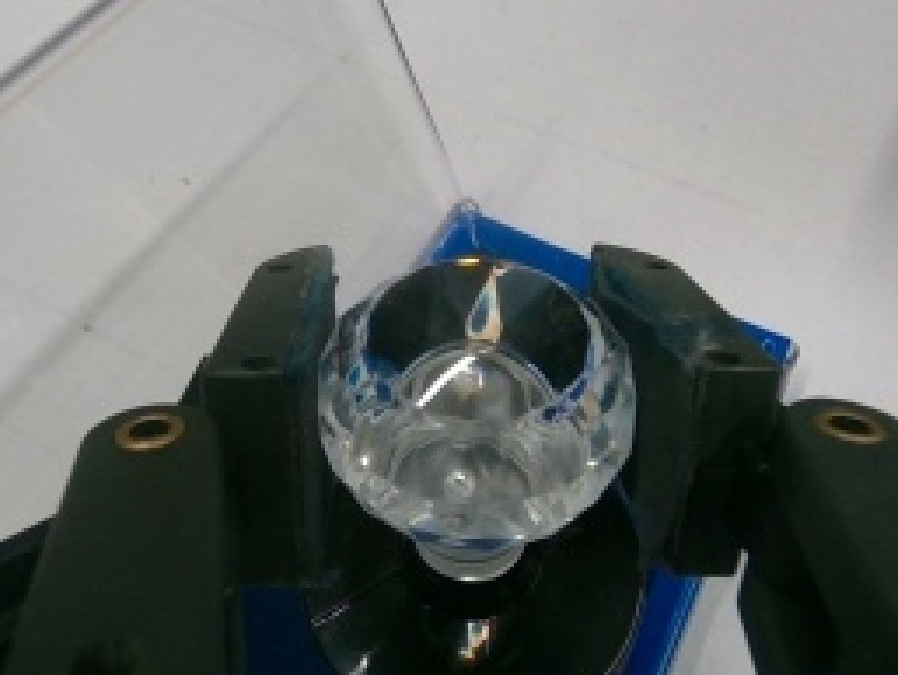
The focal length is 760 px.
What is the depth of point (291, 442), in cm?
8.3
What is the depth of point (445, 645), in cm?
11.3
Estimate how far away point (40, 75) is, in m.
0.243
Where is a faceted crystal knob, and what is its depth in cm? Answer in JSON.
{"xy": [476, 375], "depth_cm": 9.5}
